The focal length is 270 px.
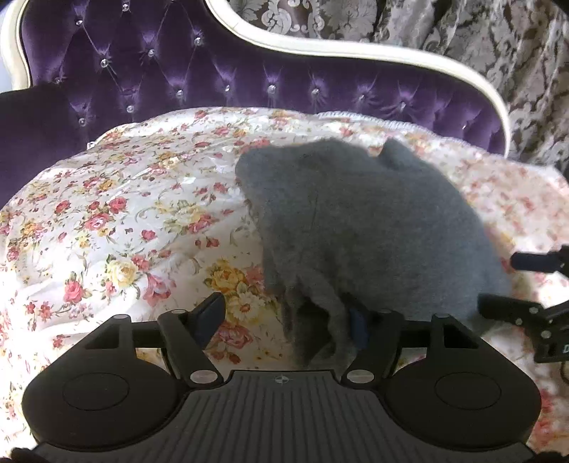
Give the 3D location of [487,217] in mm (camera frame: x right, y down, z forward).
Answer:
(276, -28, 274)

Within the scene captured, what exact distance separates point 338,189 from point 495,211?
0.284 m

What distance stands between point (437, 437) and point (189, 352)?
0.070 metres

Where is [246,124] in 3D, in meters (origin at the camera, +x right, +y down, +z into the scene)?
(-0.055, -0.184, 0.400)

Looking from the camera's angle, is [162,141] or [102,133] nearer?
[162,141]

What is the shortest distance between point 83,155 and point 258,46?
0.401 meters

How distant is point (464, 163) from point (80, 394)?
0.566m

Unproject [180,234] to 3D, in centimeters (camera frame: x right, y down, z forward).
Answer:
(-8.3, -0.3, 20.9)

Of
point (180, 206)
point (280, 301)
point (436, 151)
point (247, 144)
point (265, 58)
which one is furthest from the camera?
point (265, 58)

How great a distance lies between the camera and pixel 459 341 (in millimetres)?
73

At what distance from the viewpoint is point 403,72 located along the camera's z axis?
1.479ft

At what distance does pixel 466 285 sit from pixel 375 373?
12.5cm

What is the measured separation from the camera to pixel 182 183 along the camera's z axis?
0.873 feet

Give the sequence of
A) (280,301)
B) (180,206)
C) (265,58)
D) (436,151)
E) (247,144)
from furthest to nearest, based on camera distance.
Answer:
(265,58) > (436,151) > (247,144) > (180,206) > (280,301)

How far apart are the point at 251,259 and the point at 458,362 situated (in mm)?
161

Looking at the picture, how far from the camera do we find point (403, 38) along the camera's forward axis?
422 mm

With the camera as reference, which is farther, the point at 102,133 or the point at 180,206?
the point at 102,133

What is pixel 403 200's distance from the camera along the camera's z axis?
0.620 ft

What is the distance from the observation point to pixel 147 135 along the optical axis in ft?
1.290

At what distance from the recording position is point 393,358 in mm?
69

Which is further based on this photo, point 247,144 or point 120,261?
point 247,144

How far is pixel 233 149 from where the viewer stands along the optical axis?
0.339m

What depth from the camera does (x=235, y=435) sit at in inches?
1.70
